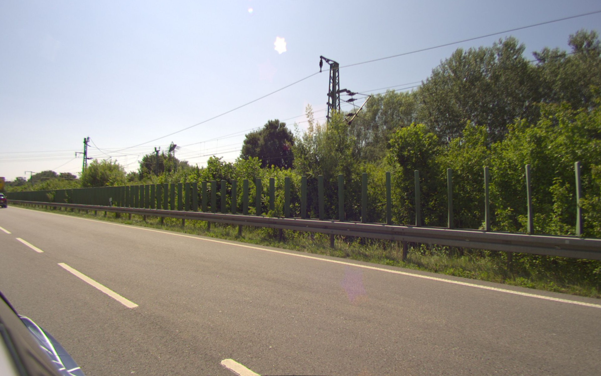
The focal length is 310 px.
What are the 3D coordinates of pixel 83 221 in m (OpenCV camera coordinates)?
(-12.06, 1.87, 17.72)

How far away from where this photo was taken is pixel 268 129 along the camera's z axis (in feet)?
186

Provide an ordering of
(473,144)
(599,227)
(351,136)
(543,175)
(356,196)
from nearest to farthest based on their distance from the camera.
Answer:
(599,227) → (543,175) → (473,144) → (356,196) → (351,136)

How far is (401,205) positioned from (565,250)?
4743mm

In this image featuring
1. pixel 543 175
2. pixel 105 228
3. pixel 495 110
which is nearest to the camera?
pixel 543 175

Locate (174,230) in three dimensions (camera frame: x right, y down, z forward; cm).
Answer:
(-489, 172, 1261)

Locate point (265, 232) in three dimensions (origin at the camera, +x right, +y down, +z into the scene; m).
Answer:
(-1.22, 1.79, 12.50)

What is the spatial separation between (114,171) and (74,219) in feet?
42.4

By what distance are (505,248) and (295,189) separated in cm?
836

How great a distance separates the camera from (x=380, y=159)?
43.8 feet

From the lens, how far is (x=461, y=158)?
9376mm

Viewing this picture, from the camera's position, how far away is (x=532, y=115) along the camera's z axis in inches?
1367

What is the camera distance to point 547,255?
5555mm

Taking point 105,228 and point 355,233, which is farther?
point 105,228

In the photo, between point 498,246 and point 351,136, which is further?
point 351,136

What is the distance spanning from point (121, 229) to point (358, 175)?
10178 mm

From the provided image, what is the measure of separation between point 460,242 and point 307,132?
774 cm

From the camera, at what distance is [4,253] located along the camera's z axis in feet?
25.8

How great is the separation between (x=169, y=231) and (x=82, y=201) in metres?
16.1

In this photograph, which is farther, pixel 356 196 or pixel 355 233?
pixel 356 196

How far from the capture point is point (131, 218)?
1751 cm

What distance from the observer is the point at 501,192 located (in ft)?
25.4

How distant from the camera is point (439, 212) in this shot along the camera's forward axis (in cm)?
888
